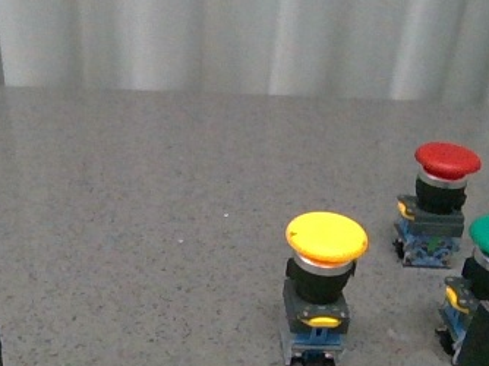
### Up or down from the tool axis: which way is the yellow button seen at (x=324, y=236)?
Down

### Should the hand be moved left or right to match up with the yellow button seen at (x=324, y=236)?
Right

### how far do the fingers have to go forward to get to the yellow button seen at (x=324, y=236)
15.5 centimetres

